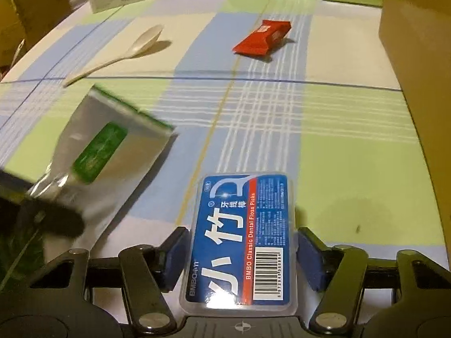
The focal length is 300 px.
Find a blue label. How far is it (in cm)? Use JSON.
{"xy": [239, 263], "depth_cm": 12.1}
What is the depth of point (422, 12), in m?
0.196
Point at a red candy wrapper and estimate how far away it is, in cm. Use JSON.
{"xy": [271, 32], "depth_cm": 31.8}
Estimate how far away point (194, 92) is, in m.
0.295
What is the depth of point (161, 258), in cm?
9.7
